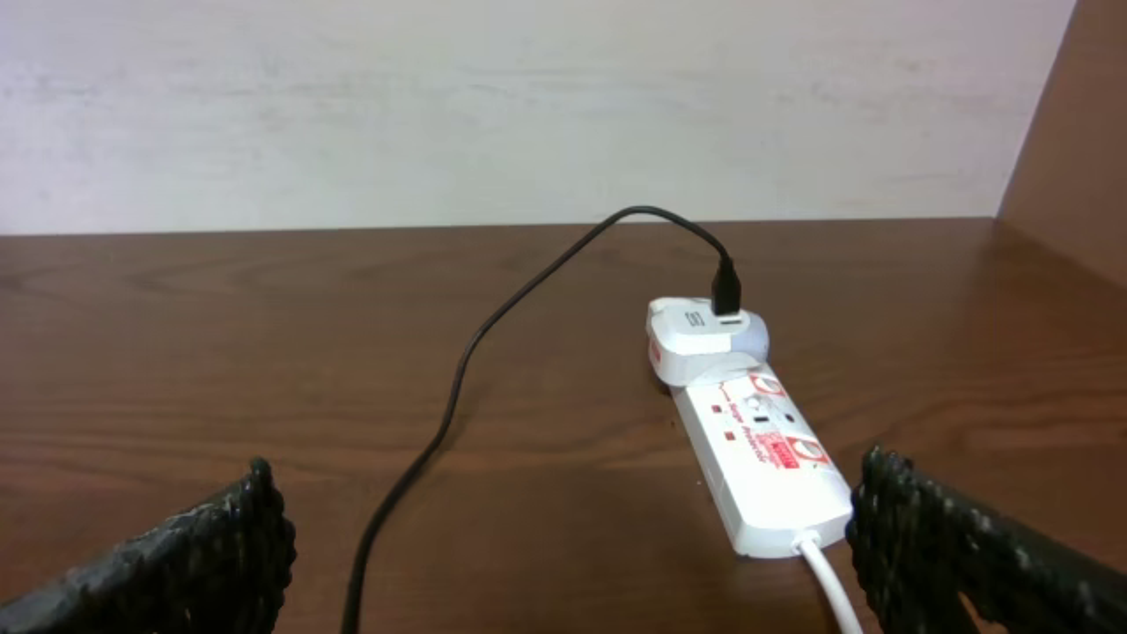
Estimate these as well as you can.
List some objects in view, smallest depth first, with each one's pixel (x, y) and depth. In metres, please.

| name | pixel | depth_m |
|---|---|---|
| white plug adapter | [773, 486] | 0.274 |
| black USB cable | [726, 287] | 0.343 |

